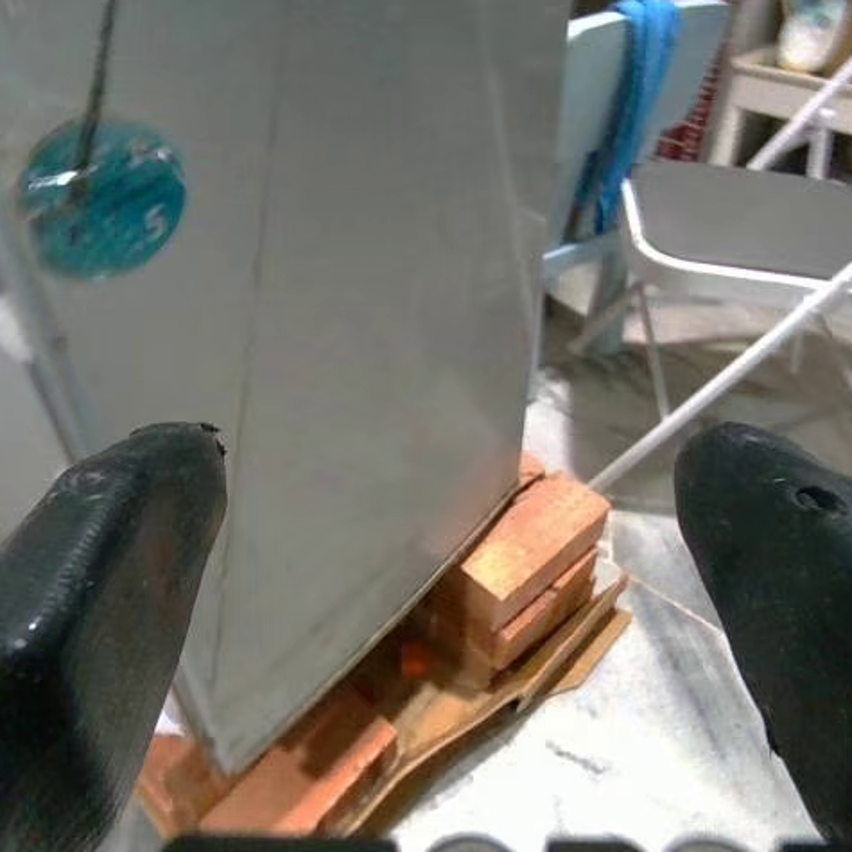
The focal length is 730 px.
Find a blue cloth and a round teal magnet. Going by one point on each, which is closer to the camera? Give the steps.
Blue cloth: pixel (639, 81), depth ≈ 101.4 cm
Round teal magnet: pixel (101, 223), depth ≈ 31.3 cm
Depths: 31.3 < 101.4
Answer: round teal magnet
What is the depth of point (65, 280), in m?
0.31
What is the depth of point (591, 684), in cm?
92.0
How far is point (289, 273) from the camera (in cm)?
41.5
